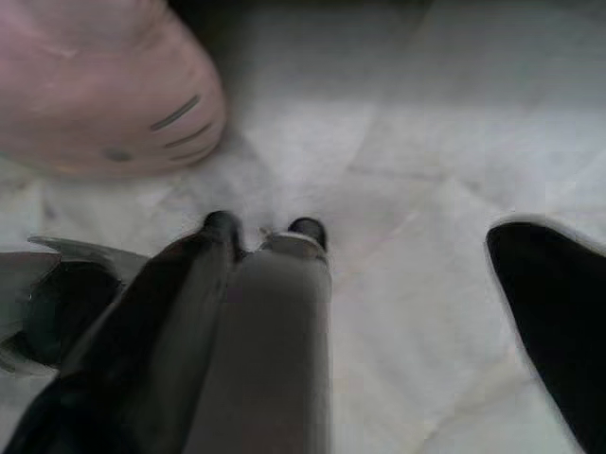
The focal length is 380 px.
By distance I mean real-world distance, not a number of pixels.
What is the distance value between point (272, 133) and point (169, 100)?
196mm

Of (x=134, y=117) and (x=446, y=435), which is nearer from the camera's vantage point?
(x=134, y=117)

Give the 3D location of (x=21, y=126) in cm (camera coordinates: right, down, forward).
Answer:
(-27.4, -9.1, 37.0)

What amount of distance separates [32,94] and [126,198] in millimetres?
296

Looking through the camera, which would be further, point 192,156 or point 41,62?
point 192,156

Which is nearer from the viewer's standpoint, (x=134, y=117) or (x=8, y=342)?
(x=8, y=342)

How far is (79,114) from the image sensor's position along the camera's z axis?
1.195ft

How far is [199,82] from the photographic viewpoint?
416 millimetres

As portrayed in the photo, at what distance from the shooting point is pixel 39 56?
12.27 inches

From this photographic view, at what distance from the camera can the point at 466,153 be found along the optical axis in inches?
21.39

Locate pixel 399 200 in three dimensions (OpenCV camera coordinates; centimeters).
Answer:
(14.3, -2.7, 56.3)

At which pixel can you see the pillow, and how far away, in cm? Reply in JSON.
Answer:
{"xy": [94, 86], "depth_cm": 34.5}

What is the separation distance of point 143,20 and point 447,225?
458mm

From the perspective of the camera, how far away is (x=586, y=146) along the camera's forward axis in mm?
522

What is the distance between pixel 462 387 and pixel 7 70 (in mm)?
688

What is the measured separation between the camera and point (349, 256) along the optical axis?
58.3 centimetres

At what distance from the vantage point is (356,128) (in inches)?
21.93

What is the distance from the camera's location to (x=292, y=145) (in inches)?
22.47
